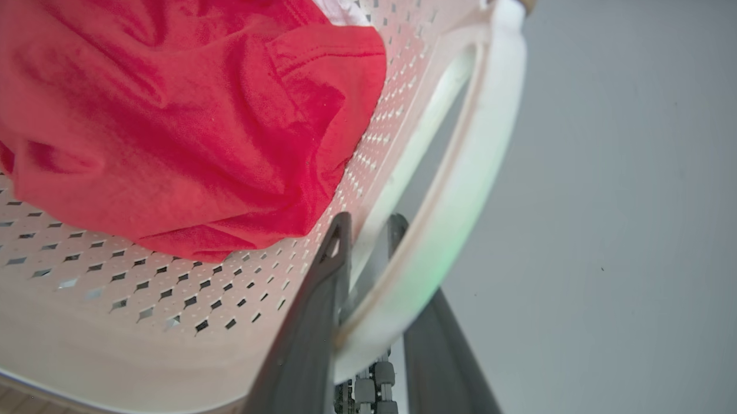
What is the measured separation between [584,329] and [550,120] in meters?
0.29

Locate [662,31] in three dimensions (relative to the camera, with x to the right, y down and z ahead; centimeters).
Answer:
(41.3, -24.6, 38.5)

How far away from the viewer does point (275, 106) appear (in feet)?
0.56

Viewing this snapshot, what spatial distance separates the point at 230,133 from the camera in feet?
0.54

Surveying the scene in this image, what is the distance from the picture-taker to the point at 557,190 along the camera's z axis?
0.39 meters

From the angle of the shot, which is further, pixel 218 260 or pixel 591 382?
pixel 591 382

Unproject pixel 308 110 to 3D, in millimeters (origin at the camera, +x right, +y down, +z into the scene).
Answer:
(-38, -61, 179)

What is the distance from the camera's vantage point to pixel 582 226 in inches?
15.37

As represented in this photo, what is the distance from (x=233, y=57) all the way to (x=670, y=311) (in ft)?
2.00

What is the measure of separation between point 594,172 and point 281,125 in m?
0.44

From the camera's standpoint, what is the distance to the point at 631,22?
1.250 feet

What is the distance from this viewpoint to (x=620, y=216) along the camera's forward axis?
15.74 inches

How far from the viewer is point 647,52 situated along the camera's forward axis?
39.0 centimetres

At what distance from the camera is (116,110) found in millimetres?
146

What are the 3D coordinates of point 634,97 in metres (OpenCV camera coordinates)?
(0.377, -0.156, 0.401)

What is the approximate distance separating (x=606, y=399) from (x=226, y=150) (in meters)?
0.54

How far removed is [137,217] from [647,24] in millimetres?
619

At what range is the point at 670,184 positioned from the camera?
0.42 m

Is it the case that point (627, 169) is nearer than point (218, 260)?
No

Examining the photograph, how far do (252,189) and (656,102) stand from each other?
0.55 m
